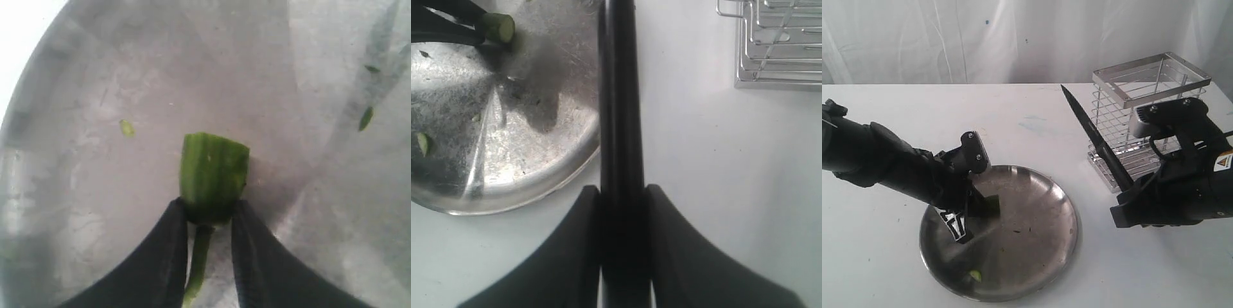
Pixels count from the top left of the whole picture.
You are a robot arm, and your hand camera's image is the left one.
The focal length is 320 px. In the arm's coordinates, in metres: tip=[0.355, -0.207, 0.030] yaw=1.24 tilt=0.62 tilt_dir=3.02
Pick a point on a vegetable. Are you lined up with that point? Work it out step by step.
Vegetable: at (214, 174)
Spot straight below the gripper: (211, 223)
Offset right in the picture ≈ 0.004 m
Offset up in the picture ≈ 0.017 m
Picture right, in the arm's axes = (cos(yaw), sin(yaw)) = (cos(1.24), sin(1.24)) = (0.325, 0.946)
Picture up, in the arm's axes = (-sin(yaw), cos(yaw)) = (-0.946, 0.325)
Move = offset right × picture right + offset up × picture up = 0.004 × (0.325, 0.946) + 0.017 × (-0.946, 0.325) = (-0.015, 0.009) m
Target = tip + move = (0.355, -0.207) + (-0.015, 0.009) = (0.340, -0.198) m
Distance to move = √((-0.015)² + 0.009²) = 0.017 m
Lined up (within 0.02 m)? 0.017 < 0.02, so yes
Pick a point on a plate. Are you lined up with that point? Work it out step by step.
Plate: at (96, 96)
Spot straight below the gripper: (211, 223)
Offset right in the picture ≈ -0.053 m
Offset up in the picture ≈ 0.057 m
Picture right, in the arm's axes = (cos(yaw), sin(yaw)) = (cos(1.24), sin(1.24)) = (0.325, 0.946)
Picture up, in the arm's axes = (-sin(yaw), cos(yaw)) = (-0.946, 0.325)
Move = offset right × picture right + offset up × picture up = -0.053 × (0.325, 0.946) + 0.057 × (-0.946, 0.325) = (-0.071, -0.032) m
Target = tip + move = (0.355, -0.207) + (-0.071, -0.032) = (0.284, -0.239) m
Distance to move = √((-0.071)² + (-0.032)²) = 0.078 m
Lined up (within 0.02 m)? 0.078 ≥ 0.02, so no
